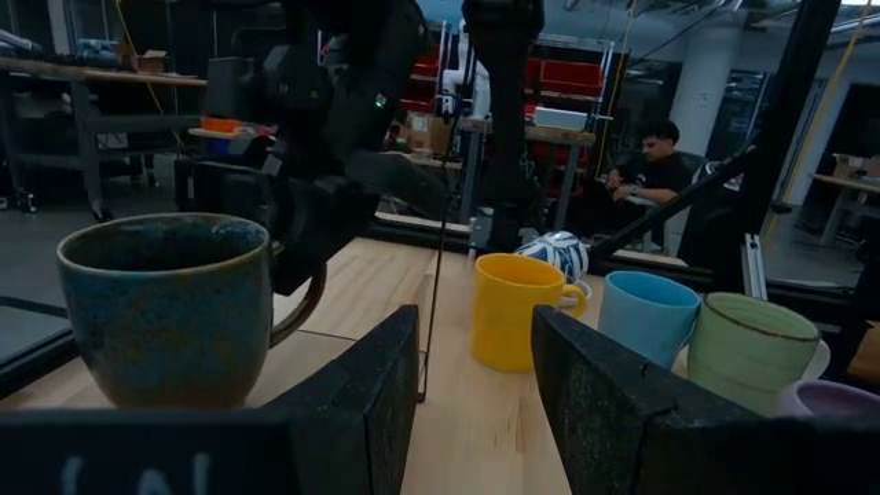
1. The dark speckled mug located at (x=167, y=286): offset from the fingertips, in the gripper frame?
Left: 5.5 in; down: 1.2 in; forward: 3.6 in.
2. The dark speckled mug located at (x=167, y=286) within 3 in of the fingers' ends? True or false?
False.
